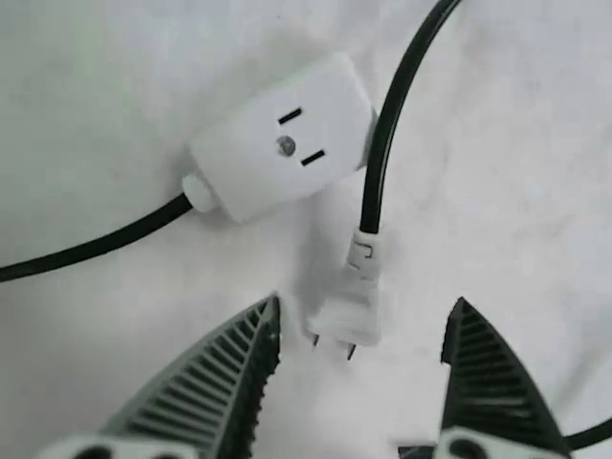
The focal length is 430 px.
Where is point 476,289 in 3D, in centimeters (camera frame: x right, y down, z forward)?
(5.8, 2.1, 14.0)

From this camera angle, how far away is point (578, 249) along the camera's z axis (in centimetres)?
13.5

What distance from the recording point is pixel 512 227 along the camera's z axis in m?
0.13

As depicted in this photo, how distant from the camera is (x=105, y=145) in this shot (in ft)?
0.42

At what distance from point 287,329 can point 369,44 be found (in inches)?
3.64

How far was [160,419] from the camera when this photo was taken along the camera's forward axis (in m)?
0.09

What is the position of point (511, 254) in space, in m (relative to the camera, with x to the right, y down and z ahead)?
(0.067, 0.010, 0.136)

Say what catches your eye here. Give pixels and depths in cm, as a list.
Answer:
- white outlet socket (281, 147): 10.7 cm
- white two-prong plug (349, 311): 13.2 cm

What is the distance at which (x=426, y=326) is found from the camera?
0.478 ft

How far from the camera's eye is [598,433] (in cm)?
15.9

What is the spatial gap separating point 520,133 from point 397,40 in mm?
44

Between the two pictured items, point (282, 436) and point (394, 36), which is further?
point (282, 436)

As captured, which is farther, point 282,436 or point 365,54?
point 282,436

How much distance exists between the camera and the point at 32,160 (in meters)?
0.13

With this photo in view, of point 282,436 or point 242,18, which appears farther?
point 282,436

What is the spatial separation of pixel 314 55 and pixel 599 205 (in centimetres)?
9.5

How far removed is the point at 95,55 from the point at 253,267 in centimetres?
7.6

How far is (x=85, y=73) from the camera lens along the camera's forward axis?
0.396 feet
